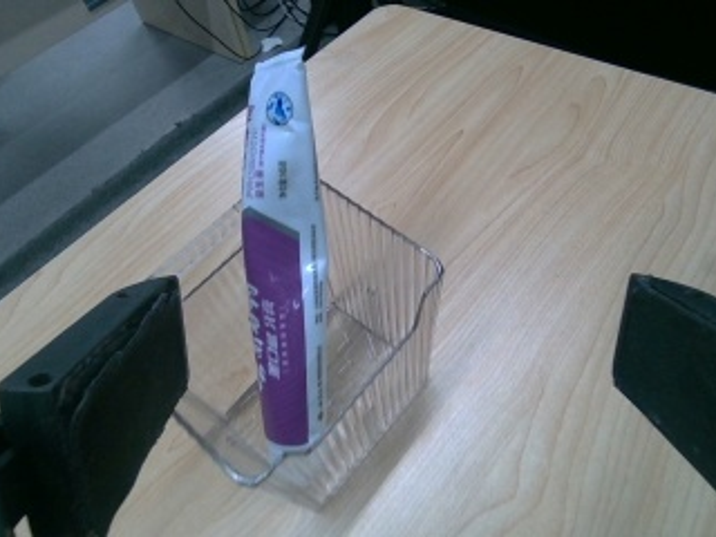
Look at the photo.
### Give me the depth of the spot at (x=19, y=177).
The depth is 136.5 cm.

### Give me the depth of the spot at (x=522, y=504).
The depth is 23.5 cm.

### Give me the depth of the spot at (x=692, y=392).
The depth is 7.8 cm.

### Give me the depth of the spot at (x=473, y=253).
The depth is 32.0 cm.

